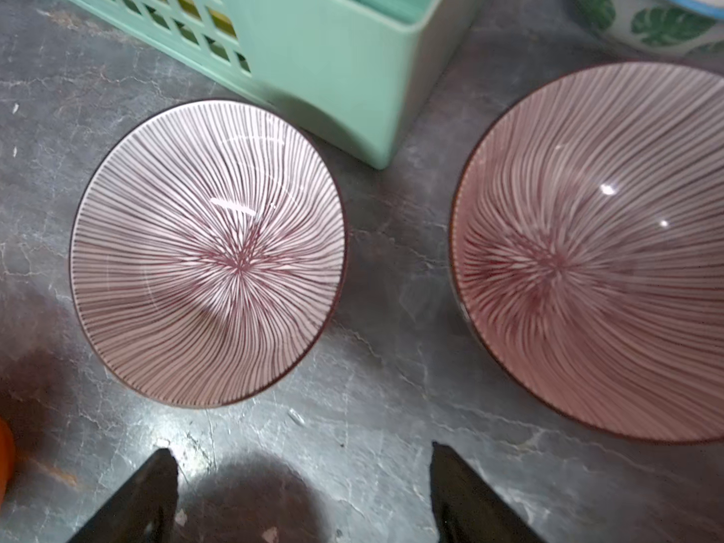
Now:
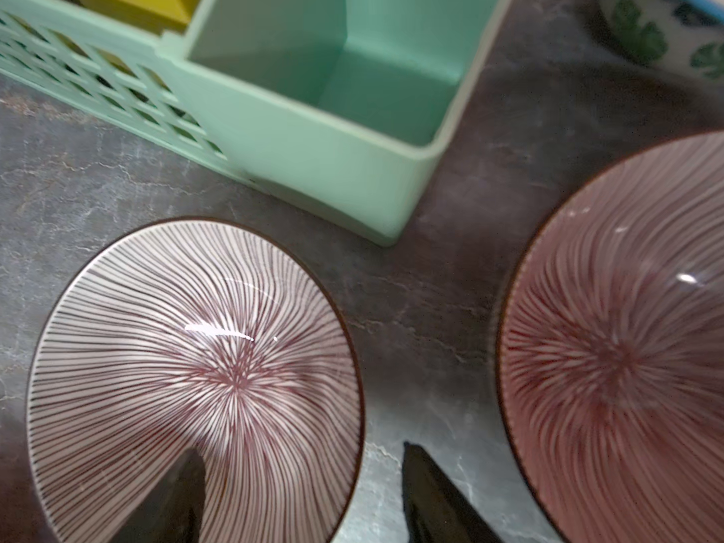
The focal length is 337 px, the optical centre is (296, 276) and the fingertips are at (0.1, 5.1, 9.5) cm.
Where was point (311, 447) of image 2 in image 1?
[300, 312]
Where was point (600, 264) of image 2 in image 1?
[547, 184]
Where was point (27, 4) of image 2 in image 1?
out of view
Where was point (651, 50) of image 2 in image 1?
[604, 18]
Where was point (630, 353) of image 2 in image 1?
[563, 261]
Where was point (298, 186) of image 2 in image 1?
[309, 99]
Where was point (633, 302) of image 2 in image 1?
[570, 220]
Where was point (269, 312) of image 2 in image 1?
[275, 202]
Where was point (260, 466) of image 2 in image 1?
[254, 329]
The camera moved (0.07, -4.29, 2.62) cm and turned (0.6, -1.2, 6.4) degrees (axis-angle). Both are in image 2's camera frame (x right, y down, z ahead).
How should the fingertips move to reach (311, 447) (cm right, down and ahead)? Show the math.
Match in image 1: (300, 312)
Lens distortion: small
With the camera's turn undone = (300, 312) rotated by (-0.6, 1.2, -6.4) degrees = (311, 315)
Parallax in y = 315 - 447 = -132 px
Pixels from centre = 315 - 276 = 39 px
Depth = (focal length · move down - pixels from centre · move ahead) / parallax = (337 · (-4.29) - 39 · 2.62) / (-132) = (-1445.73 - 102.18) / (-132) = -1547.91 / (-132) = 11.7 cm
Right of the camera ≈ 0.5 cm
Down from the camera ≈ 5.6 cm
Offset = (right, down, depth) - fingertips = (0.5, 5.6, 11.7) - (0.1, 5.1, 9.5) = (0.4, 0.5, 2.2) cm
Would the fingertips close on that exact spot? no
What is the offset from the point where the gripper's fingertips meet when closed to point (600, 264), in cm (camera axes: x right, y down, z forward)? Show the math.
Match in image 1: (547, 184)
Lens distortion: small
With the camera's turn undone = (547, 184) rotated by (-0.6, 1.2, -6.4) degrees = (545, 158)
Parallax in y = 158 - 264 = -106 px
Pixels from centre = 158 - 276 = -118 px
Depth = (focal length · move down - pixels from centre · move ahead) / parallax = (337 · (-4.29) - (-118) · 2.62) / (-106) = (-1445.73 - (-309.16)) / (-106) = -1136.57 / (-106) = 10.7 cm
Right of the camera = (x - centre x) · depth / focal length = (600 - 296) · 10.7 / 337 = 9.7 cm
Down from the camera = (y - centre y) · depth / focal length = (264 - 276) · 10.7 / 337 = -0.4 cm
Offset = (right, down, depth) - fingertips = (9.7, -0.4, 10.7) - (0.1, 5.1, 9.5) = (9.6, -5.5, 1.2) cm
Would the fingertips close on that exact spot? no
